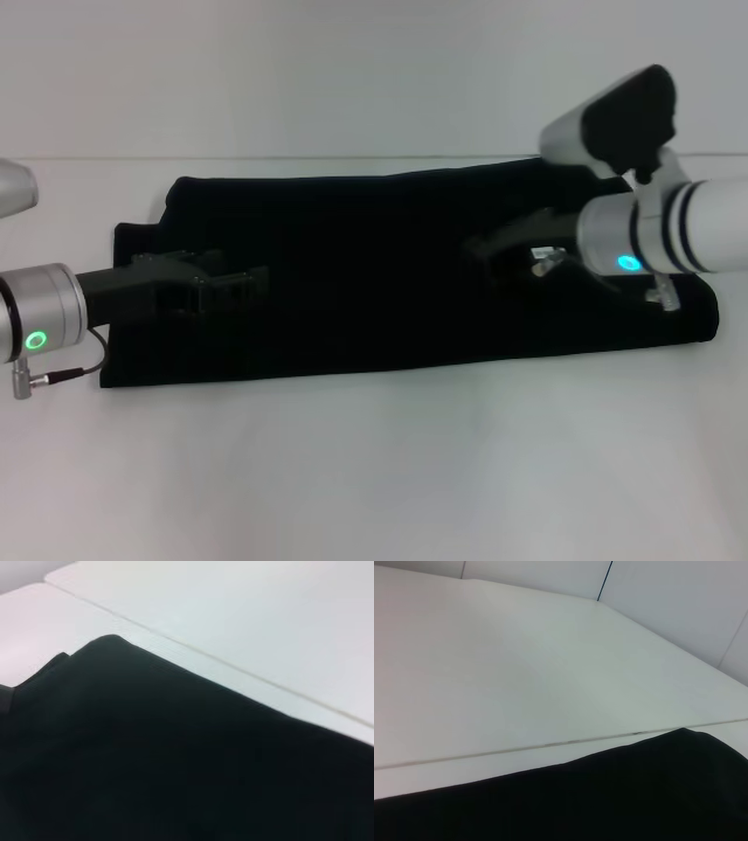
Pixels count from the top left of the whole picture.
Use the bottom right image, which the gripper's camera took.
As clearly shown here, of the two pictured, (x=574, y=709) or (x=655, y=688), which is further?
(x=655, y=688)

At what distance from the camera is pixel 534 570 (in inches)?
41.53

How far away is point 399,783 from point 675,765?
30.2cm

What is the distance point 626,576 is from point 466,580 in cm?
43.2

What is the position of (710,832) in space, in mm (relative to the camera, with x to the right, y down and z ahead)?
(137, 121, 403)

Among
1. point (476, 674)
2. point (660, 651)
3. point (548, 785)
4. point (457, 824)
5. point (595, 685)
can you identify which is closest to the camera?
point (457, 824)

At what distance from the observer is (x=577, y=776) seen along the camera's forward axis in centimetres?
41.2

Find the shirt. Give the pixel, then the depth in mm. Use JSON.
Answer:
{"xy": [574, 820], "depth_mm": 354}

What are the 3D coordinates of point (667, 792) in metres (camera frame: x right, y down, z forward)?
(0.107, 0.092, 0.440)

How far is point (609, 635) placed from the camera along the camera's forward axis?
3.043ft

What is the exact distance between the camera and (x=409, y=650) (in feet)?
1.782

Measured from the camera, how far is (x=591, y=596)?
1198 mm

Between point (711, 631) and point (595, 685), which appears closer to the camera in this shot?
point (595, 685)

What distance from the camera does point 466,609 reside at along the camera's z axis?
0.763 meters

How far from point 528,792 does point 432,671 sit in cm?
21.9

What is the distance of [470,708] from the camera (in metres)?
0.465

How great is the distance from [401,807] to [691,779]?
307 mm

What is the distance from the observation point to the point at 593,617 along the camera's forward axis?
1.018 m
